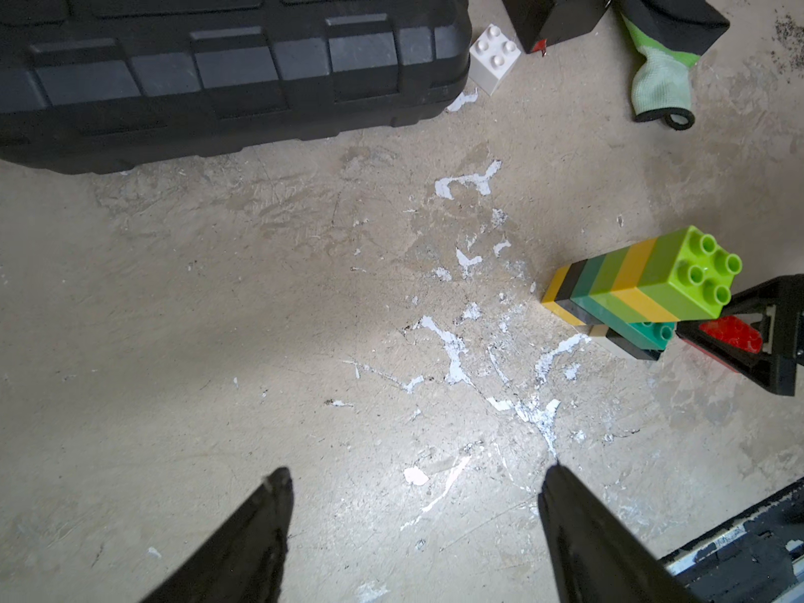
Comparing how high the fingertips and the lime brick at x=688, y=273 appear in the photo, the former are lower.
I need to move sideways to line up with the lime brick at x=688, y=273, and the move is 122 mm right.
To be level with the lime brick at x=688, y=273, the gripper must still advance 81 mm.
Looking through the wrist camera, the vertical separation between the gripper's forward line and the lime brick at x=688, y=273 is 26 mm up.
